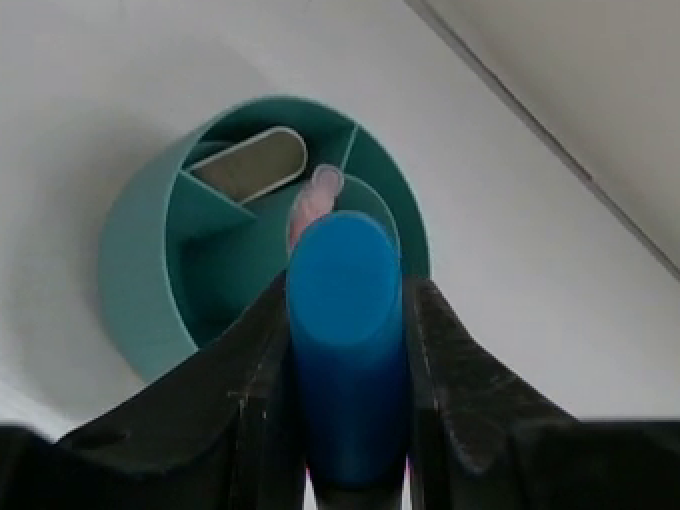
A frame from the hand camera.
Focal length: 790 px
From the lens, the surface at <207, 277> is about 0.373 metres away.
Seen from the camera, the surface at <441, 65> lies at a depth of 0.580 metres.
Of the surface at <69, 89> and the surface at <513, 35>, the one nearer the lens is the surface at <69, 89>.
